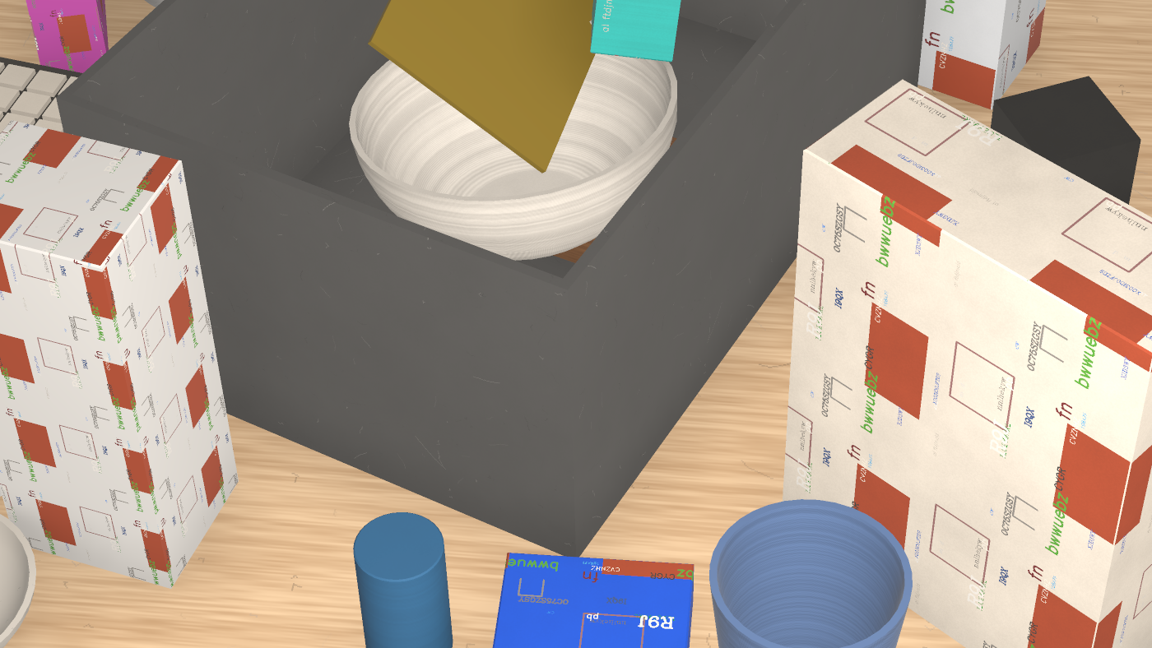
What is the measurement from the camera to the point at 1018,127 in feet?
4.007

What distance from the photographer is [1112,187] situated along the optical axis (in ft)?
4.034

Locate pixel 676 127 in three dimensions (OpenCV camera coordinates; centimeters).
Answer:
(5.4, -10.6, 130.6)

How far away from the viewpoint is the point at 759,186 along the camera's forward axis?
1.146 m

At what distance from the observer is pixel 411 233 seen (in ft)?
3.296

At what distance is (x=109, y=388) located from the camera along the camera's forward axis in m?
1.001

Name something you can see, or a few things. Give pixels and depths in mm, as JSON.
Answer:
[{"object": "tile", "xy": [496, 62], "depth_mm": 1148}]

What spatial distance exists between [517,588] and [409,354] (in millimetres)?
112

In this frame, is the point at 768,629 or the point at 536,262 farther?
the point at 536,262

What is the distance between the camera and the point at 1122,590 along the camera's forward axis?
0.978 m

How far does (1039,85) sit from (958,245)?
0.440 metres

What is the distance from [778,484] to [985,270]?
0.792 feet

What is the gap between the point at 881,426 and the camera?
1014 mm

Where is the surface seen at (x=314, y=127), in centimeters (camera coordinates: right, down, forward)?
(-13.7, -10.3, 127.5)

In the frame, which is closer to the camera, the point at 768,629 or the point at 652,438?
the point at 768,629

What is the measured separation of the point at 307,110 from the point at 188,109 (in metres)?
0.111

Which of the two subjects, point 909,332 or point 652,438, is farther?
point 652,438

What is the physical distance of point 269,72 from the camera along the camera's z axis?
3.988 ft
